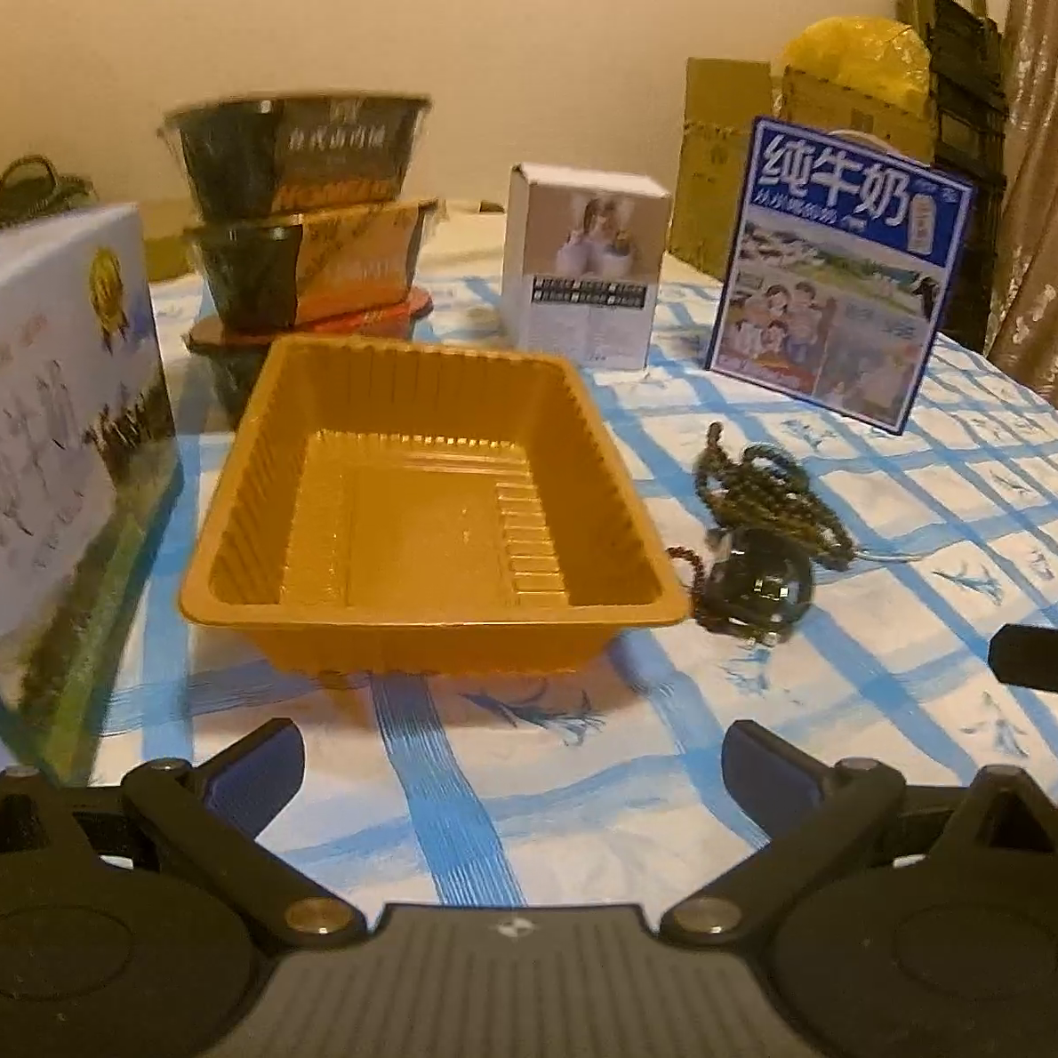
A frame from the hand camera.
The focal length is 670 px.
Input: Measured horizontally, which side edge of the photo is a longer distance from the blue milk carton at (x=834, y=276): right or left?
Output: left
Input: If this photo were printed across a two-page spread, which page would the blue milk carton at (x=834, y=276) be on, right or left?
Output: right
